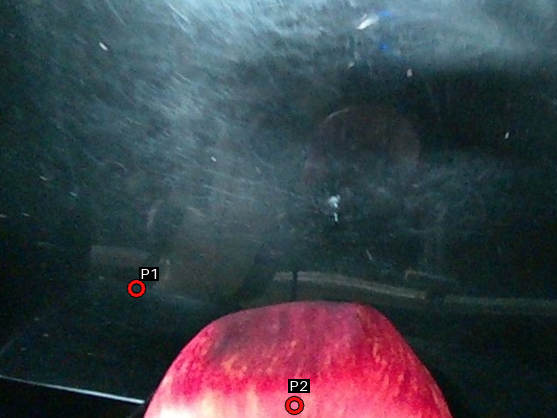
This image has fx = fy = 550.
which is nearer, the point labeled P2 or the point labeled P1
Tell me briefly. The point labeled P2, by the look of it.
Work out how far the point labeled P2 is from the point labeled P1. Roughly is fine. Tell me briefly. My estimate is 0.15 m.
